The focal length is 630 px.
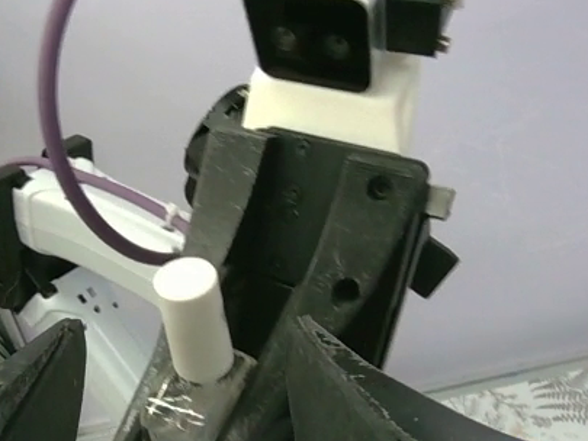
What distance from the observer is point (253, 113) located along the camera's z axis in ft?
0.76

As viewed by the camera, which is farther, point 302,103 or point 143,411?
point 302,103

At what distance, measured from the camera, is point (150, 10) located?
26.13 inches

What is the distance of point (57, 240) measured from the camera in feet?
1.34

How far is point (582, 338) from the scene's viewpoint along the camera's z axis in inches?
33.20

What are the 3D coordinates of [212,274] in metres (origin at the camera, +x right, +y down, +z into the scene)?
(-0.020, 0.013, 0.150)

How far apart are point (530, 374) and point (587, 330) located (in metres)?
0.13

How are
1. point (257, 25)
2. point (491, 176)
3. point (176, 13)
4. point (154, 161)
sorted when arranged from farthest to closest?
point (491, 176), point (154, 161), point (176, 13), point (257, 25)

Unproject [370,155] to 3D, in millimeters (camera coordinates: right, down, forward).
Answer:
(22, -19, 199)

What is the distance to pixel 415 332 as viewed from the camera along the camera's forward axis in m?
0.83

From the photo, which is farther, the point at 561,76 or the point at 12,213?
the point at 561,76

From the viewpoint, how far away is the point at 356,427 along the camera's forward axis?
0.283 ft

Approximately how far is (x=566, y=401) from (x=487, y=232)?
202 millimetres

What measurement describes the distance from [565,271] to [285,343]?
71.8 centimetres

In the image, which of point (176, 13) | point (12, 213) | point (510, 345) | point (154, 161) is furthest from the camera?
point (510, 345)

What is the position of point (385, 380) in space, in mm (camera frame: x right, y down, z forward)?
(14, 26, 104)

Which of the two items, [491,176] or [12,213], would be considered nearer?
[12,213]

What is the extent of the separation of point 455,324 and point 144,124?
459 mm

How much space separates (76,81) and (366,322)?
1.887 ft

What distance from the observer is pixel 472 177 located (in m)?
0.77

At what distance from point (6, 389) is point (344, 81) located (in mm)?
159

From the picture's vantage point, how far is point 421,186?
7.58 inches

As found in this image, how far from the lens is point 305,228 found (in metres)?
0.21
